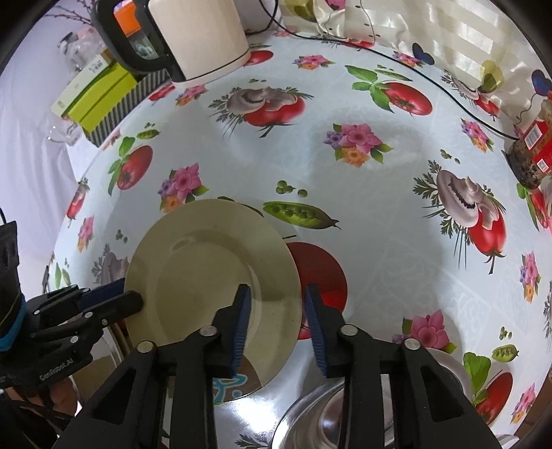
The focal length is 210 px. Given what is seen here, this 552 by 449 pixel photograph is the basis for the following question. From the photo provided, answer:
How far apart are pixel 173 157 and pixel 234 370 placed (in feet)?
0.71

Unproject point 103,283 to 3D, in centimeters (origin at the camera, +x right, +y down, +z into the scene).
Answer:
(-19.4, 5.5, 17.7)

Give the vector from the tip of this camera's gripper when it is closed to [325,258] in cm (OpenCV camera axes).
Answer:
(3.4, -2.0, 1.4)

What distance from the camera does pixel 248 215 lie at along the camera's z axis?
0.14 meters

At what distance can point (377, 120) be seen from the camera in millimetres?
172

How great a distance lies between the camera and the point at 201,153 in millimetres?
196

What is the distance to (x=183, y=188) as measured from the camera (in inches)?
7.35

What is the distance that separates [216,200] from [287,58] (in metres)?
0.26

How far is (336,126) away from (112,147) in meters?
0.34

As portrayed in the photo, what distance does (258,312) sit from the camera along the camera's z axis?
12.5cm

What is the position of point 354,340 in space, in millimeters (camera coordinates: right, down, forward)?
(30, 39, 68)

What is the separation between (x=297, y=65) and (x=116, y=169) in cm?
29.5

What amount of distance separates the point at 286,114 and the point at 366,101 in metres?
0.09

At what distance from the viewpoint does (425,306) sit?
0.12m

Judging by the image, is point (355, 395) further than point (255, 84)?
No

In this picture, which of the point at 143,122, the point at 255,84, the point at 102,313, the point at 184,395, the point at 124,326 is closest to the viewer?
the point at 184,395

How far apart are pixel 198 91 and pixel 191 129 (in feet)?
0.31

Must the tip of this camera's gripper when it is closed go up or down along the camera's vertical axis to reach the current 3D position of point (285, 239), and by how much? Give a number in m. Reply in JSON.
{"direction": "up", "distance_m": 0.033}

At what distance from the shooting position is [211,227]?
0.15 m

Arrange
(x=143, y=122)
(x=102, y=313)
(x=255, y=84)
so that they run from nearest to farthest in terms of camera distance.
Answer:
(x=102, y=313), (x=255, y=84), (x=143, y=122)

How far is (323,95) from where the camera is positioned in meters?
0.20

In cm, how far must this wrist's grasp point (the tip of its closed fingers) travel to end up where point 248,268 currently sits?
2.5

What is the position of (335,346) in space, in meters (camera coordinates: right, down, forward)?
(0.023, 0.042, 0.070)

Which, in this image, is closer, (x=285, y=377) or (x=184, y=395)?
(x=184, y=395)

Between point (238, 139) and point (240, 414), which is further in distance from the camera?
point (238, 139)

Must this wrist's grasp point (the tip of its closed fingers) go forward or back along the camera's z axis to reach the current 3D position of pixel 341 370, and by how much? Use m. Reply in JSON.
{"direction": "back", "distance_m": 0.067}

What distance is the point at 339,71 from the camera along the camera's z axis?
20.8cm
